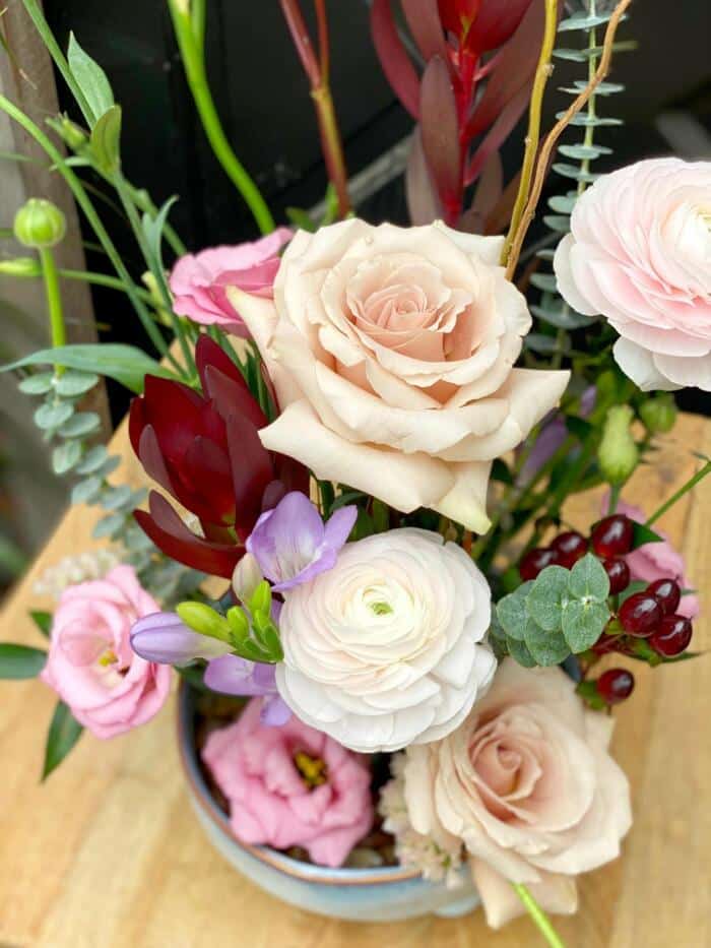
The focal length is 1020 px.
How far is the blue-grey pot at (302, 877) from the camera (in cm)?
45.6
